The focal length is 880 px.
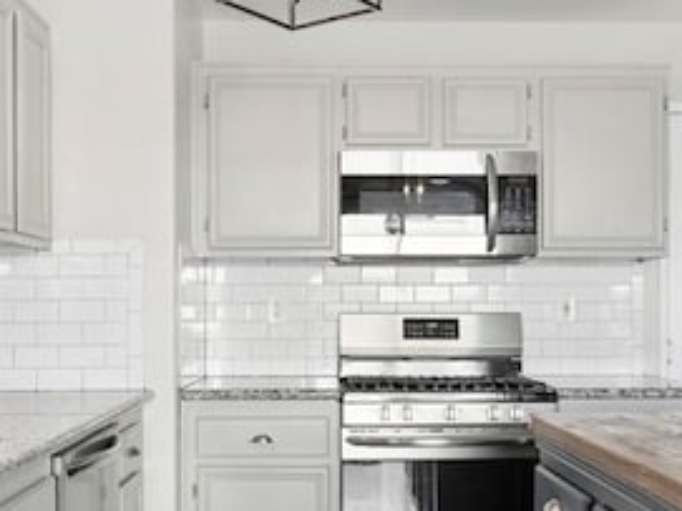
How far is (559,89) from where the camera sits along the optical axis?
3.76m

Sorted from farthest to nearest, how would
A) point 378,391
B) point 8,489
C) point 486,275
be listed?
1. point 486,275
2. point 378,391
3. point 8,489

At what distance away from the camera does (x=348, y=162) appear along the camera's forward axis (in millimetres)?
3708

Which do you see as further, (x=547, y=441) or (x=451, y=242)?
(x=451, y=242)

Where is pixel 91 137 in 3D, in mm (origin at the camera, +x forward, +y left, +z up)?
(3357, 941, 440)

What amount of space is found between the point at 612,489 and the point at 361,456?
1710 millimetres

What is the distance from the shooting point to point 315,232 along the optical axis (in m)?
3.67

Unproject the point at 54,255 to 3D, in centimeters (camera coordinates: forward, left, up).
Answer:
(332, 108, -1)

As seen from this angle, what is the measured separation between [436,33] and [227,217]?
4.46ft

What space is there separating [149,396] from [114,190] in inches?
31.2

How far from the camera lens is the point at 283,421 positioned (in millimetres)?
3338

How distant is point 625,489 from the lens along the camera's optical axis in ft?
5.25

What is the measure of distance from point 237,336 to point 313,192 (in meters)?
0.78

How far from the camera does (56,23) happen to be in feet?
11.1

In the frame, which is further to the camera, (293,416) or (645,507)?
(293,416)

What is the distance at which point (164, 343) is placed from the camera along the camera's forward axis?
10.8ft

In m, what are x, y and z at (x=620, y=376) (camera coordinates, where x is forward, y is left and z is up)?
(4.00, -1.29, -0.56)

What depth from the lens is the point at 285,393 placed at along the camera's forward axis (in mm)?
3323

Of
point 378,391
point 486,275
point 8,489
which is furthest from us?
point 486,275

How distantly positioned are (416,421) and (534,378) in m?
0.80

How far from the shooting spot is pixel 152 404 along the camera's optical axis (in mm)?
3280

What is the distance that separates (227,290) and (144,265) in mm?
723

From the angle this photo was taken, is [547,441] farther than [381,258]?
No
